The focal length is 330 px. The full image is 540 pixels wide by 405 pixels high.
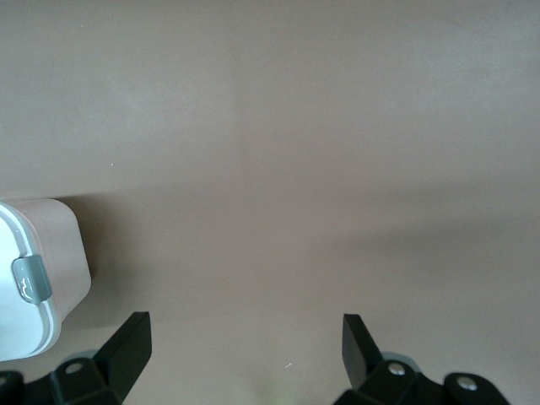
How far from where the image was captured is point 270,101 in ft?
1.741

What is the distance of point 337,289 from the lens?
1.969ft

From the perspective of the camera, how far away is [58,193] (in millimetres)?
572

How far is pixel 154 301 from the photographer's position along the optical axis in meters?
0.615

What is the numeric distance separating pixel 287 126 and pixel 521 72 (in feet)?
1.246

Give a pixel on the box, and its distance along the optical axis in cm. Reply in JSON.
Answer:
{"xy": [59, 245], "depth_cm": 49.9}

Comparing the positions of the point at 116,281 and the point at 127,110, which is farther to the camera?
the point at 116,281

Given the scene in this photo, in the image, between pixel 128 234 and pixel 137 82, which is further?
pixel 128 234

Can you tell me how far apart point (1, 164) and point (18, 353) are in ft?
1.054

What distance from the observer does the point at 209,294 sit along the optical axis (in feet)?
1.997

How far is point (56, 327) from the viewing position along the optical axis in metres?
0.467

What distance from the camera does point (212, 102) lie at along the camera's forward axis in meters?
0.533

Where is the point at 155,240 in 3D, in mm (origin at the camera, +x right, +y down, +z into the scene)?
(-210, 67, 588)

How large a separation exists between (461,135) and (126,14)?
57.1 cm

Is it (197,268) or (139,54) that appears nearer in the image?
(139,54)

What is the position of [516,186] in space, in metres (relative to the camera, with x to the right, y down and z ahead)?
(0.417, -0.029, 0.551)

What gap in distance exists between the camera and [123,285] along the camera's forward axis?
0.609 meters

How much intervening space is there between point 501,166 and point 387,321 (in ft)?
1.109
